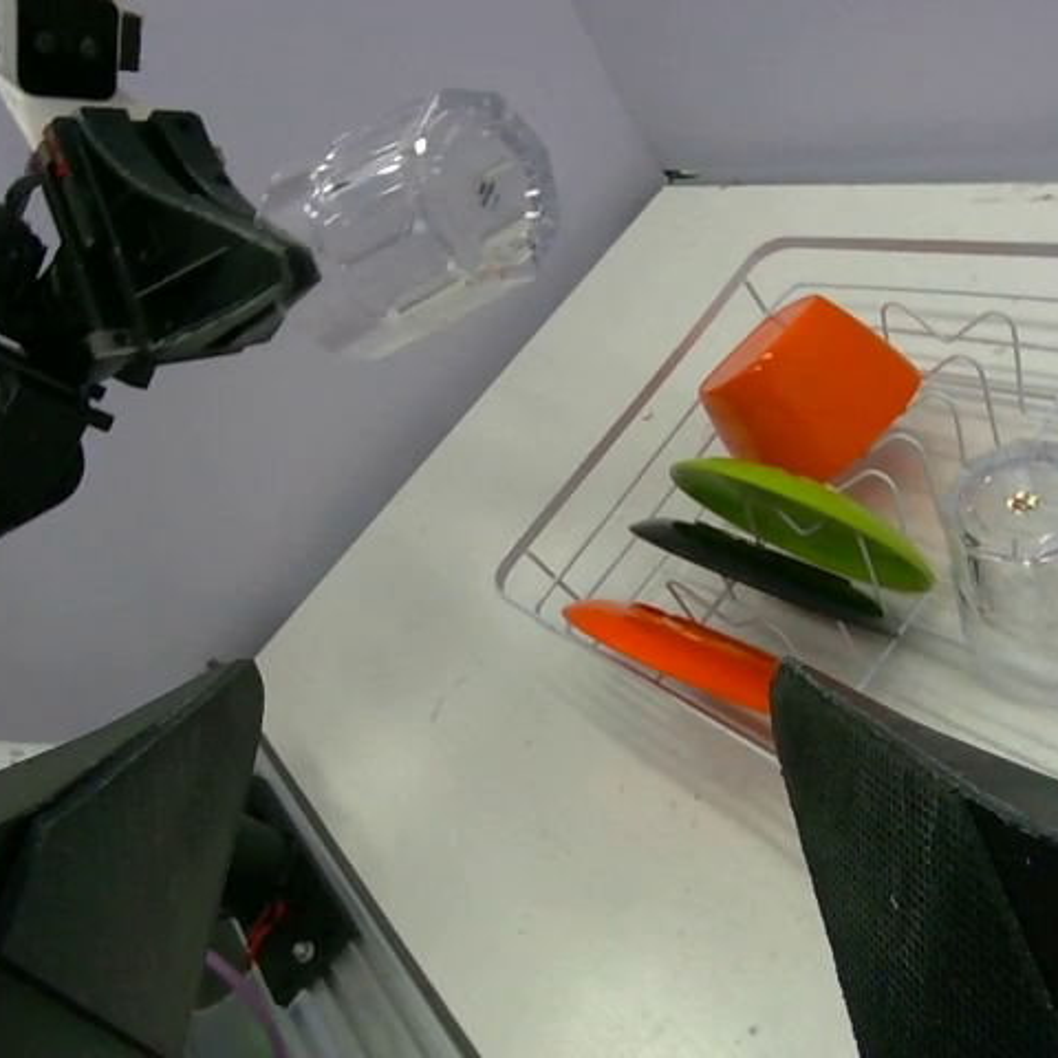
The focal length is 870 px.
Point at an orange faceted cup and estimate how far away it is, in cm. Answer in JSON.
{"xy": [801, 397], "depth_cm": 47.4}
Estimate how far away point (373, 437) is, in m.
0.90
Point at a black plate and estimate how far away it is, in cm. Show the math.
Location: (776, 574)
Edges: (643, 520), (880, 617)
Apparent size = √((880 - 643)² + (617 - 520)²) = 256 px
True size ≈ 12.7 cm
Depth = focal length · true size / apparent size = 870 · 12.7 / 256 = 43.2 cm
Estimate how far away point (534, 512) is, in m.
0.73
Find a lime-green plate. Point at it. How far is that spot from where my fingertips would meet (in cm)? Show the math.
Where the fingertips would meet: pixel (509, 647), depth ≈ 14.9 cm
Lime-green plate: pixel (737, 490), depth ≈ 46.0 cm
Forward = object depth - fingertip depth = 46.0 - 14.9 = 31.1 cm
Right of the fingertips ≈ 11.7 cm
Down from the fingertips ≈ -4.6 cm
Total distance = √(forward² + right² + down²) = √(31.1² + 11.7² + (-4.6)²) = 33.5 cm
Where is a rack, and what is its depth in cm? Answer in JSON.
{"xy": [1037, 340], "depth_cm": 53.9}
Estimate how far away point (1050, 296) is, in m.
0.55
